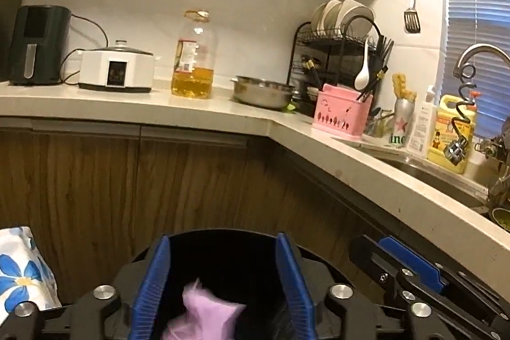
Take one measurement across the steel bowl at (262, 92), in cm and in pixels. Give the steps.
Actual size ≈ 24.0 cm
Edge pixels: (233, 88), (291, 99)
Size in pixels = √((291 - 233)² + (99 - 88)²) = 59 px
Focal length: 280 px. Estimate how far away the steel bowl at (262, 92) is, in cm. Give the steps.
Distance = focal length · actual size / size in pixels = 280 · 24.0 / 59 = 113.9 cm
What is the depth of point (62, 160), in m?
0.631
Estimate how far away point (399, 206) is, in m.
0.331
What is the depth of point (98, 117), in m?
0.617
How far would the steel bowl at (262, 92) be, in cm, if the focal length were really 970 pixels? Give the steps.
Distance = focal length · actual size / size in pixels = 970 · 24.0 / 59 = 394.6 cm
